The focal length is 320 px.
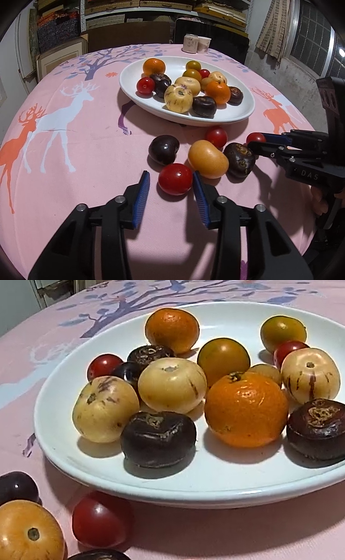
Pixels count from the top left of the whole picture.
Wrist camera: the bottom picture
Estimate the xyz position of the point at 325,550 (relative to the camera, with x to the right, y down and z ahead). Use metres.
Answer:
(0.071, 0.058, 0.127)

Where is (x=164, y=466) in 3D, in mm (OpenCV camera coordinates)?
(-4, 25, 171)

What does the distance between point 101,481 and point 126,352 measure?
0.616ft

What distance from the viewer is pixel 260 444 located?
0.168 metres

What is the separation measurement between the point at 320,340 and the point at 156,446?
190 millimetres

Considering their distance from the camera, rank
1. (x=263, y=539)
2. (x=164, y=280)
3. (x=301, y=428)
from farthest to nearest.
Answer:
(x=164, y=280) → (x=301, y=428) → (x=263, y=539)

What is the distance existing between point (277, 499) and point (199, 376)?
102 millimetres

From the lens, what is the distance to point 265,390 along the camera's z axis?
16.4 centimetres

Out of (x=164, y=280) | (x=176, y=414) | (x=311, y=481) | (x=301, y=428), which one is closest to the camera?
(x=311, y=481)

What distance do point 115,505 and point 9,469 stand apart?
12.2 centimetres

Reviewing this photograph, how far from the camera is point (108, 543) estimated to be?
140 millimetres

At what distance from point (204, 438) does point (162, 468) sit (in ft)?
0.113

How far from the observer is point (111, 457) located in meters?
0.192

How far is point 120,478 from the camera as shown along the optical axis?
17.5cm

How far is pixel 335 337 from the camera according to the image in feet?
0.821

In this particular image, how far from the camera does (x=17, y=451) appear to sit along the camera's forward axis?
0.235 metres

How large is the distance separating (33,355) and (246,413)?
33.9 cm

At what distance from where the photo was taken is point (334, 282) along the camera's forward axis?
516mm

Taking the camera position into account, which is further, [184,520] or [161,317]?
[161,317]

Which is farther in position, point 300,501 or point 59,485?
point 59,485

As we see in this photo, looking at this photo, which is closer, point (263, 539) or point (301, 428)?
point (263, 539)

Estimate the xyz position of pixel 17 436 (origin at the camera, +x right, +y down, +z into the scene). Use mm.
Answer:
(-132, 7, 253)

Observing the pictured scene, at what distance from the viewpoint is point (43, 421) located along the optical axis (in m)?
0.196
